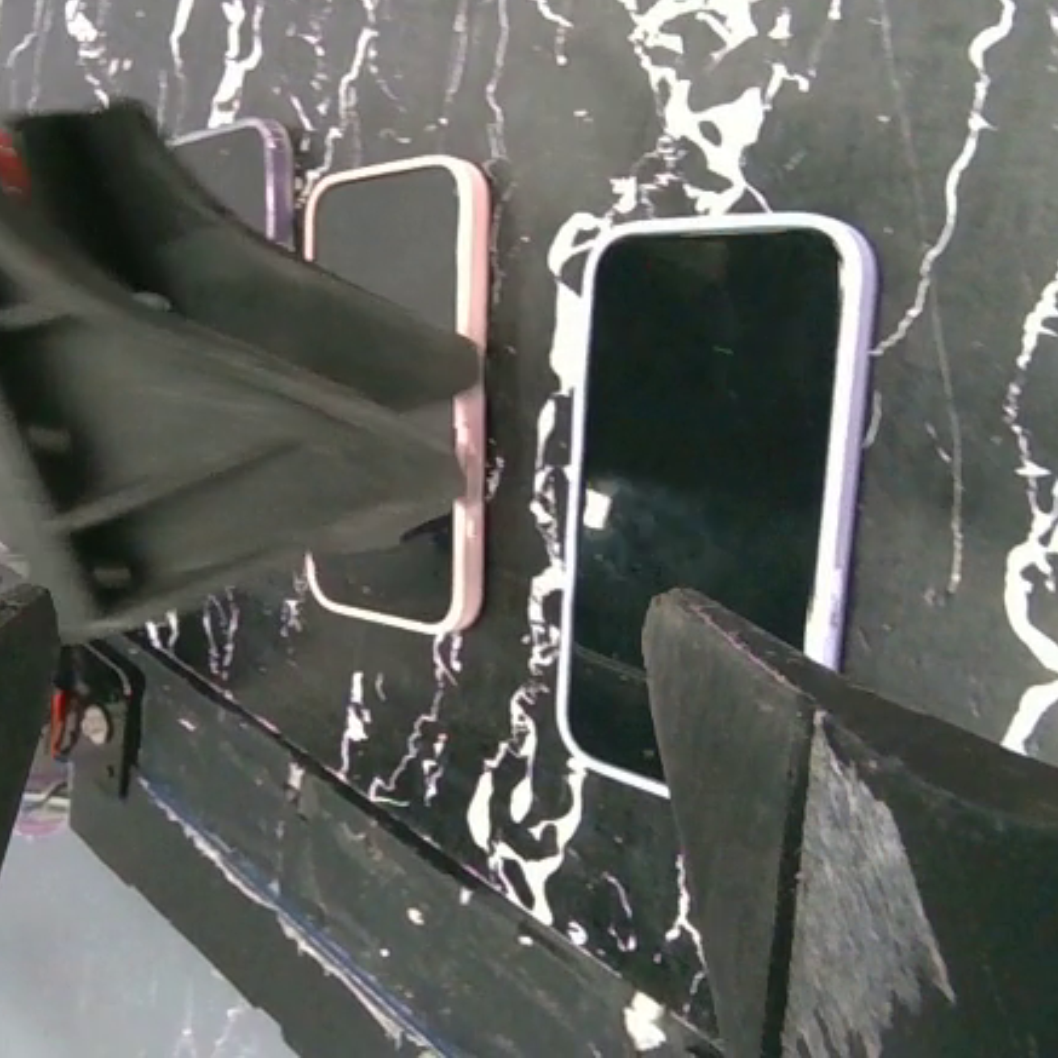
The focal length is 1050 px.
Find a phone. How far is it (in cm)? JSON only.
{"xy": [717, 405], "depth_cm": 26.3}
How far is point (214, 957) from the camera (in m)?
0.47
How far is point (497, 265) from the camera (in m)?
0.33
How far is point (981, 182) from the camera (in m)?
0.23
